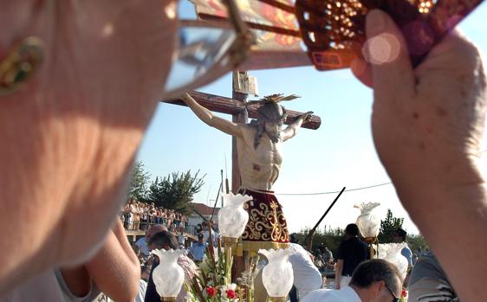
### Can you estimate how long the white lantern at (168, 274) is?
0.8 ft

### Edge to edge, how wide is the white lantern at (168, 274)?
0.5 ft

